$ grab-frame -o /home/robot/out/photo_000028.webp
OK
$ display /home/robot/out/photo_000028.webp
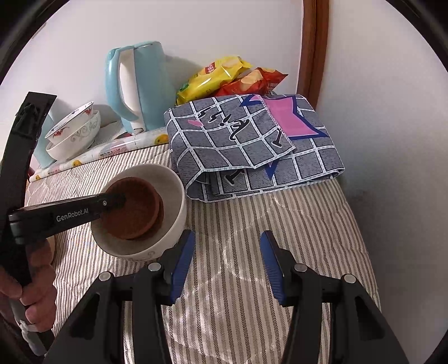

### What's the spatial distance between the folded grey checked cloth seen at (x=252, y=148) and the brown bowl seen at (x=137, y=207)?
178 mm

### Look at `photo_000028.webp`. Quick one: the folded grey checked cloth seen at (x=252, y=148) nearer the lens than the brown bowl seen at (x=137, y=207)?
no

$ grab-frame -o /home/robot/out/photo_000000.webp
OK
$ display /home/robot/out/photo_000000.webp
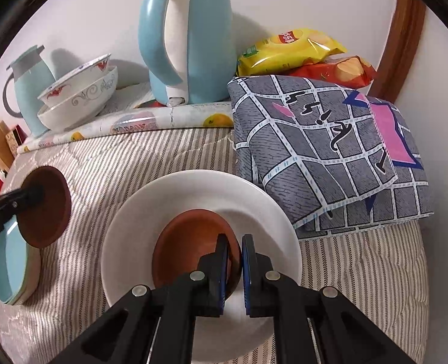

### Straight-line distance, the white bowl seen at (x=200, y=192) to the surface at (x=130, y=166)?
132 mm

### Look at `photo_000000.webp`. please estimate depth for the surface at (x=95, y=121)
244 mm

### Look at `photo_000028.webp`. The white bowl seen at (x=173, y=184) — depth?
193 mm

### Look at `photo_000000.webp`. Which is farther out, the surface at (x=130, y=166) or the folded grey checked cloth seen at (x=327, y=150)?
the surface at (x=130, y=166)

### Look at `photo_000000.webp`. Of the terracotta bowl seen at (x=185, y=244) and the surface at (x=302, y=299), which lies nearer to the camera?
the surface at (x=302, y=299)

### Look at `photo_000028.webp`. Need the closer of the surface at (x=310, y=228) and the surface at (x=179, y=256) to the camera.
the surface at (x=179, y=256)

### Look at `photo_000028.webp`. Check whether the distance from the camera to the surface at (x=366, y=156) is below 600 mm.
yes

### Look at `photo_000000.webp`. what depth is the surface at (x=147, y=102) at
300 mm

